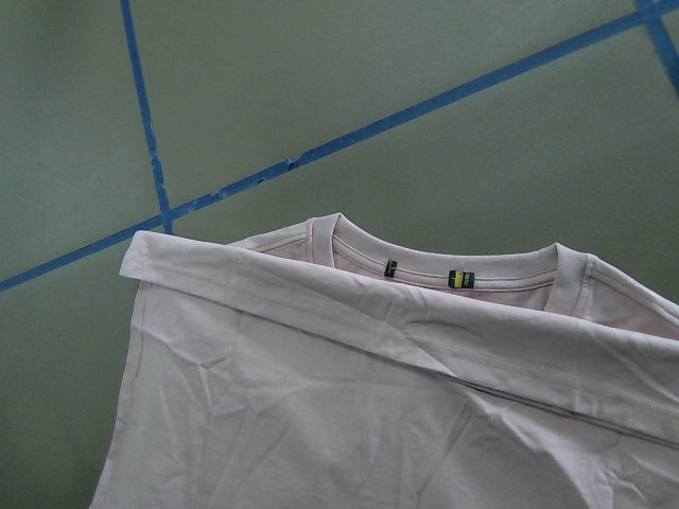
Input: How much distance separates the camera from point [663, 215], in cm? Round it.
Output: 30 centimetres
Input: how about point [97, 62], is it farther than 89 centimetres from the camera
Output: no
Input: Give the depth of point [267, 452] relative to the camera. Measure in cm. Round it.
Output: 37 centimetres
